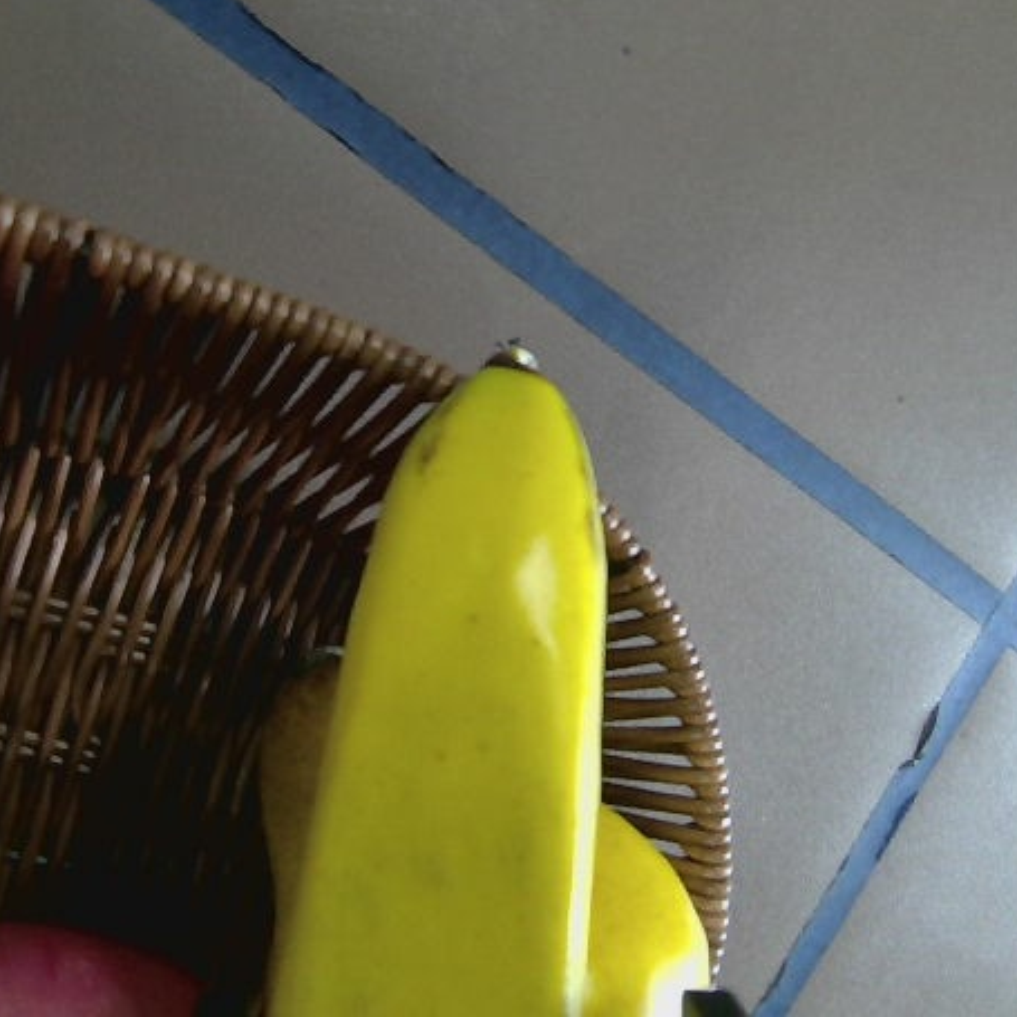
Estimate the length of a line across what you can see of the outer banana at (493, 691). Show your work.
Real span ≈ 3.3 cm
Edges: (342, 680), (599, 700)
Apparent span = √((599 - 342)² + (700 - 680)²) = 258 px
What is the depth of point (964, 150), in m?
0.243
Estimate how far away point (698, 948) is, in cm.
17.1
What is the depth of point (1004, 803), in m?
0.277
